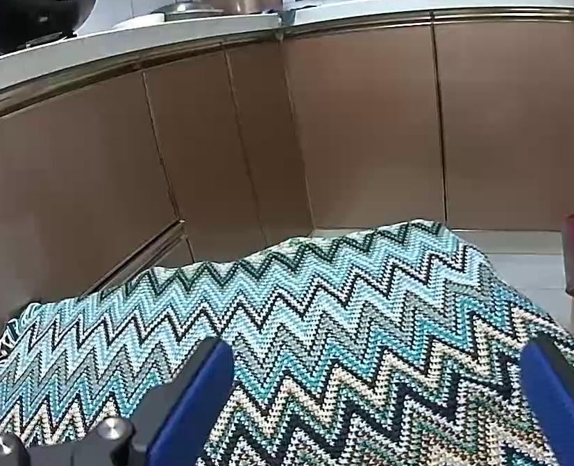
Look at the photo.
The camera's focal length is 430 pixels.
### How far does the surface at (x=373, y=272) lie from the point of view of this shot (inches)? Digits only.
17.9

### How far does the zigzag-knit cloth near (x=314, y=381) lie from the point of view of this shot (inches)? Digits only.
13.1

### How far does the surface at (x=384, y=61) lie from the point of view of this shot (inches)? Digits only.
43.4

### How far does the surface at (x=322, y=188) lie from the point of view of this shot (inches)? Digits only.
54.4

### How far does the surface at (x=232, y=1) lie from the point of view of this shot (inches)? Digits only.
56.5

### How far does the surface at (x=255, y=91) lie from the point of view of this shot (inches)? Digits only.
42.8

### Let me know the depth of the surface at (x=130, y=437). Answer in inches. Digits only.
3.0

